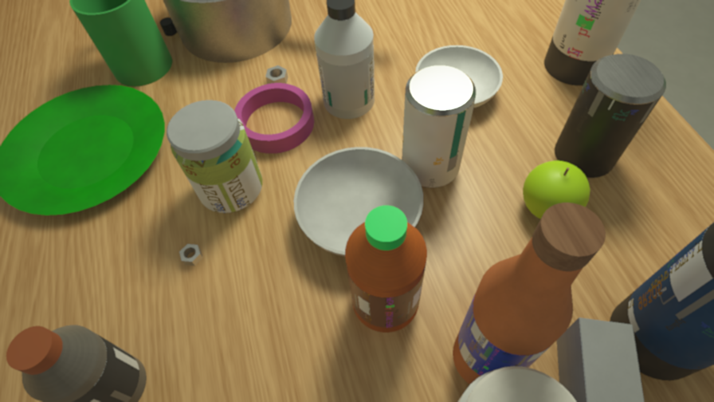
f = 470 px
The can at x=437, y=123 or the bowl at x=353, y=194, farther from camera?
the bowl
the depth at point x=576, y=183 (millimeters)?
451 mm
What depth would a depth sensor at the camera report for the jar at x=215, y=155 (millimeters)?
440 mm
Distance of the jar at x=215, y=155 relative to the bowl at x=353, y=194 (millimeters)?
155 mm
Can you measure the can at x=437, y=123 to the nut at x=194, y=258 (millimeters)?
276 mm
